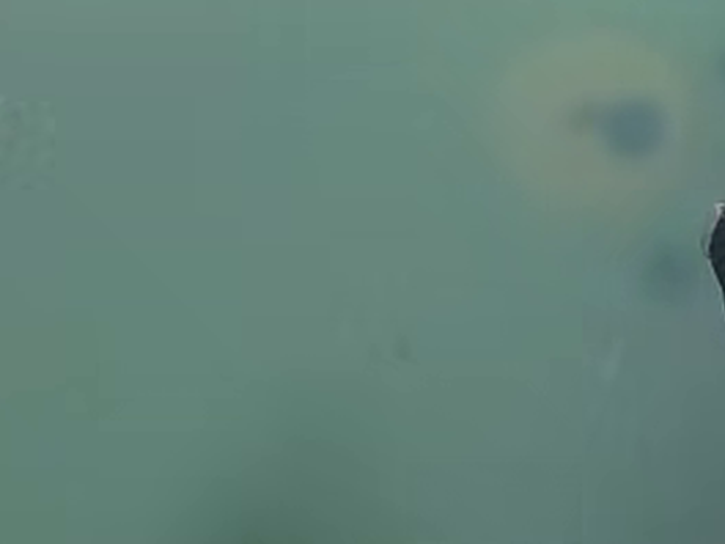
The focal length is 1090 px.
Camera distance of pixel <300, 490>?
14.6 cm
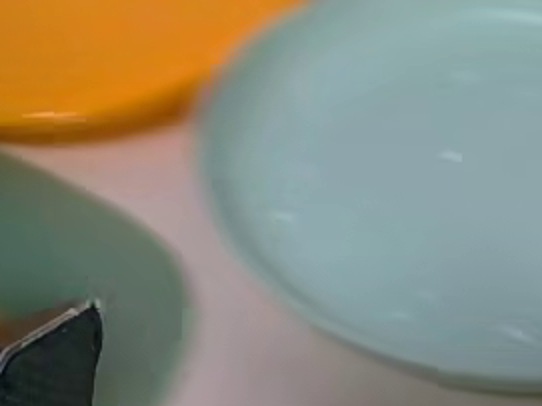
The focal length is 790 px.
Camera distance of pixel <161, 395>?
20.7 cm
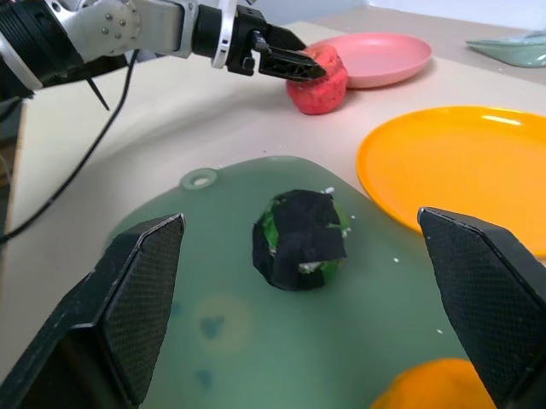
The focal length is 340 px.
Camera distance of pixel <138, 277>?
6.8 cm
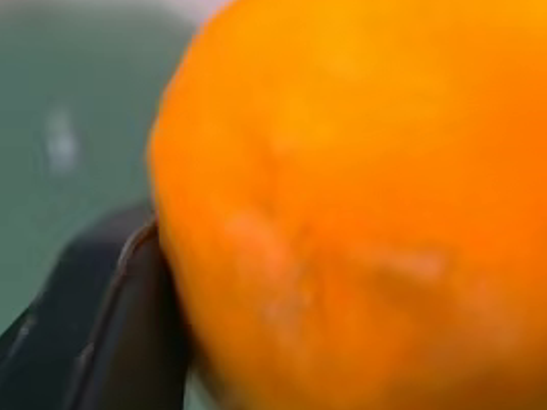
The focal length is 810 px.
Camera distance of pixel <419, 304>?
6.6 cm
